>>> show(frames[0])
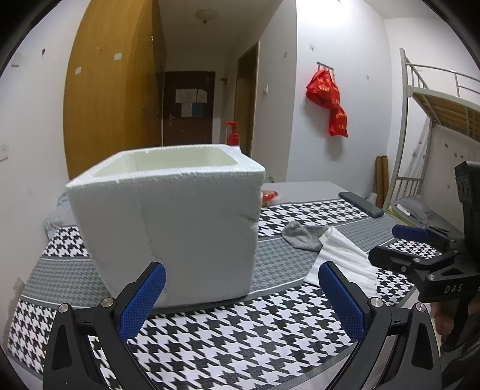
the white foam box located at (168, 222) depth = 142 mm
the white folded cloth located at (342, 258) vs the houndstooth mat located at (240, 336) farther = The white folded cloth
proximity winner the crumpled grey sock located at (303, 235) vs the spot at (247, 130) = The crumpled grey sock located at (303, 235)
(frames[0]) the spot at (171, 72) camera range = 2752 mm
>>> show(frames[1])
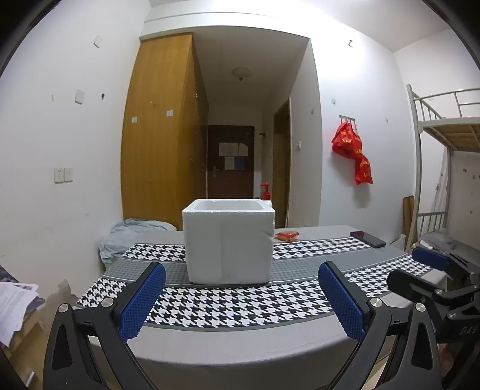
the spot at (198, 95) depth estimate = 2243 mm
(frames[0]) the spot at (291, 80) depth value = 1197 mm
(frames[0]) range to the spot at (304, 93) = 1218 mm
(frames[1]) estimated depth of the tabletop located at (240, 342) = 218 mm
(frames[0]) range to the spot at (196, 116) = 3361 mm
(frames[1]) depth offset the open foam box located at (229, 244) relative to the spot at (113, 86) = -685 mm
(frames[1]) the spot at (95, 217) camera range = 1083 mm
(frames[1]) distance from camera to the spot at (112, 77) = 979 mm
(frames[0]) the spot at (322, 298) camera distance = 215 mm
